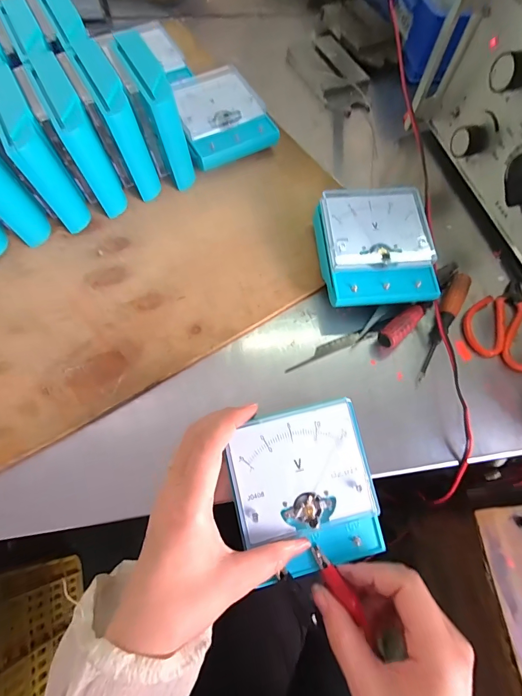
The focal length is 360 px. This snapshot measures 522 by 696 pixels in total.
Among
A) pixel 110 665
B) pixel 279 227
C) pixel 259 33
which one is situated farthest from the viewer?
pixel 259 33

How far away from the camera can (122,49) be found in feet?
1.141

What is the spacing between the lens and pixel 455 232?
1.517ft

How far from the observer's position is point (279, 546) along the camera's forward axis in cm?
24.1

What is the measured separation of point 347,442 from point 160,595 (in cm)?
15.2

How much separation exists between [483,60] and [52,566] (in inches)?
44.97

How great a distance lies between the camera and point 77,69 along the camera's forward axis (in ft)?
1.092

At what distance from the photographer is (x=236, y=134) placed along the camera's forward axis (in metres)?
0.401

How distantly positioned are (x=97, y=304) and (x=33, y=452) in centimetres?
13.9

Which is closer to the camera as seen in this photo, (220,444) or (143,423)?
(220,444)

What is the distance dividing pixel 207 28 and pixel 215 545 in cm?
71.9

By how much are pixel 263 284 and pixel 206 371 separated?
106mm

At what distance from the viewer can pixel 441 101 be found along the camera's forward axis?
0.443 m

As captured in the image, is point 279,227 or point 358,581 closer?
point 358,581

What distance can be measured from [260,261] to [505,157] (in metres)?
0.282

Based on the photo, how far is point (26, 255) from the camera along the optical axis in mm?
361

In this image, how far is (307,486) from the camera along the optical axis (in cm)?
25.8

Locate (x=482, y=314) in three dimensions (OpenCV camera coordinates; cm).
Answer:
(25.9, -3.9, 42.2)

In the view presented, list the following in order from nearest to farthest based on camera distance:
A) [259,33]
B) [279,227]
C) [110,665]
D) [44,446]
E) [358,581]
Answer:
[110,665]
[358,581]
[44,446]
[279,227]
[259,33]

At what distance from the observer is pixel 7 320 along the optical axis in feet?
1.077

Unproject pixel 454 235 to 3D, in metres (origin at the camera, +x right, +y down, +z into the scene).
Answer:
(0.249, -0.145, 0.464)

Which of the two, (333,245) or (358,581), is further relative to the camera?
(333,245)

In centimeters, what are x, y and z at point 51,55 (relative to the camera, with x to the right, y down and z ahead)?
(-19.9, -27.8, 34.1)
